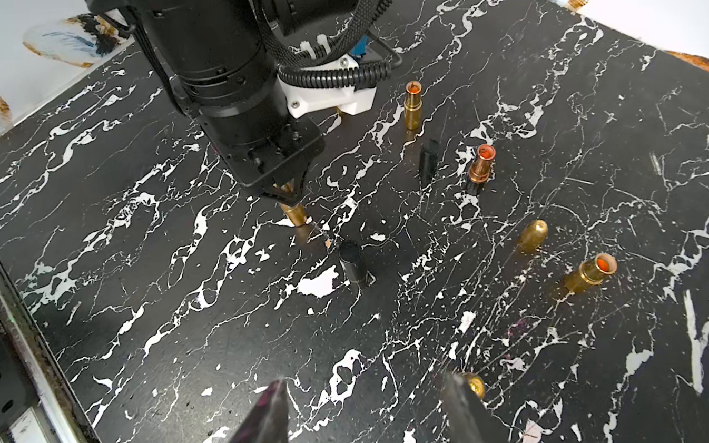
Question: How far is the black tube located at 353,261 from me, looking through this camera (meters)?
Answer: 0.297 meters.

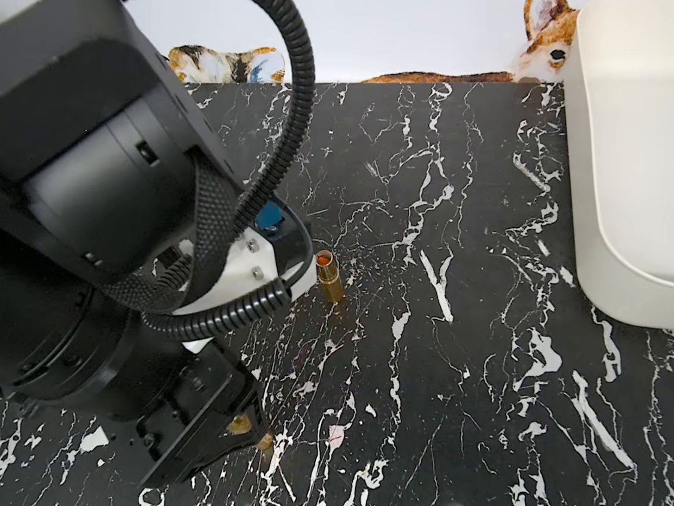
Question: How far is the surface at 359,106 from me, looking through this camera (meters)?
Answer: 0.564 meters.

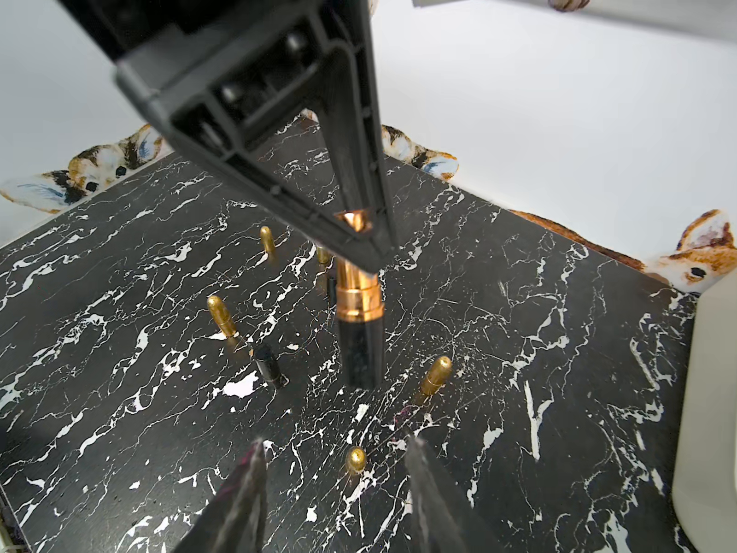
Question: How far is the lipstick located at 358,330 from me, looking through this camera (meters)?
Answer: 0.117 meters.

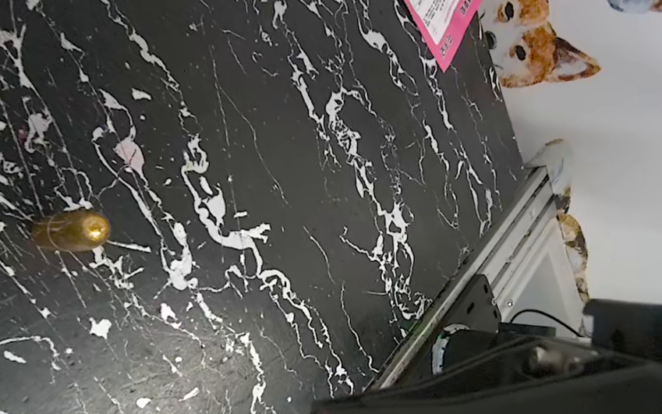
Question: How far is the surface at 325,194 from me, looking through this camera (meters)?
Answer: 0.435 meters.

